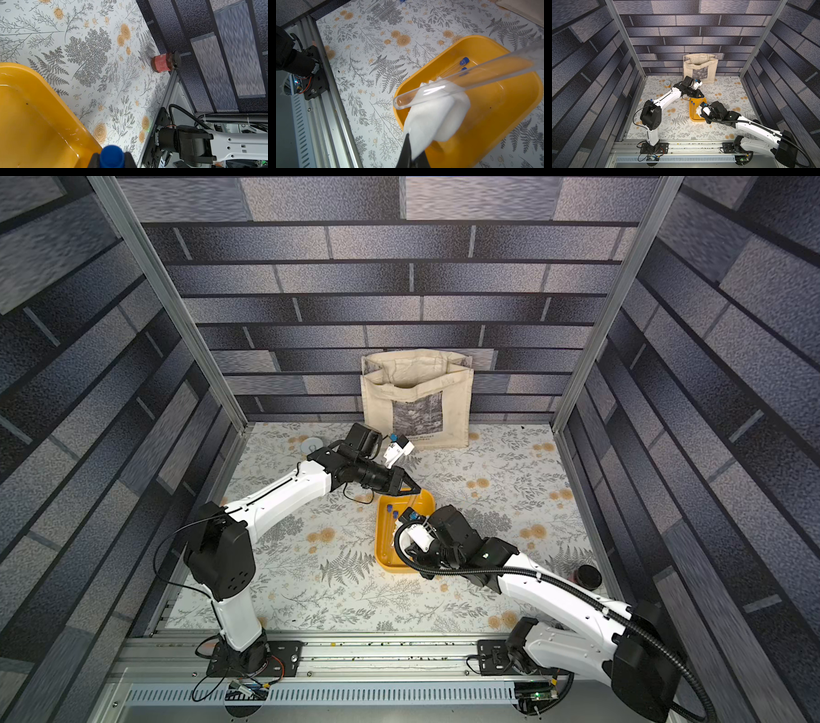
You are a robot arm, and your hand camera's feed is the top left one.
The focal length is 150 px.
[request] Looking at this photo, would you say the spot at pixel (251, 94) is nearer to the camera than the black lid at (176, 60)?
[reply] no
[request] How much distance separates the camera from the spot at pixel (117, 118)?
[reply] It's roughly 37.6 cm from the lens.
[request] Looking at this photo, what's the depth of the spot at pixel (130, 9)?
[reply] The camera is 48.2 cm from the spot at pixel (130, 9).
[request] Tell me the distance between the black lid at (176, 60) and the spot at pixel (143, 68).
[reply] The distance is about 10.6 cm.
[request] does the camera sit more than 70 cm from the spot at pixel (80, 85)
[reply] no
